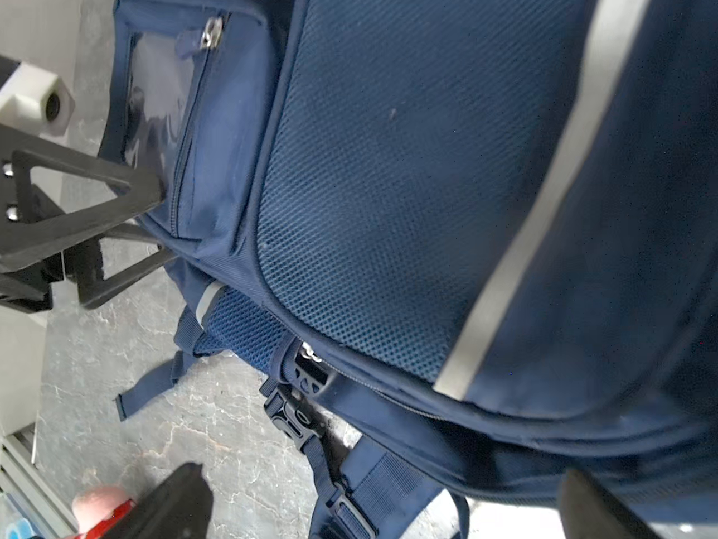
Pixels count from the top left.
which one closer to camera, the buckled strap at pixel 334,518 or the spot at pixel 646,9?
The spot at pixel 646,9, by the look of it.

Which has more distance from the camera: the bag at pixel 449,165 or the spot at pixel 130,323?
I think the spot at pixel 130,323.

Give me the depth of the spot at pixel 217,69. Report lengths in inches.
The depth is 7.3 inches.

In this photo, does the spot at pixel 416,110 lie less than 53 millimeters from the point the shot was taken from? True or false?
False

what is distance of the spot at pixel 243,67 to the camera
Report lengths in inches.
The depth is 6.9 inches.

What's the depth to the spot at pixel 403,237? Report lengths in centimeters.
I'd say 13.2 centimeters.

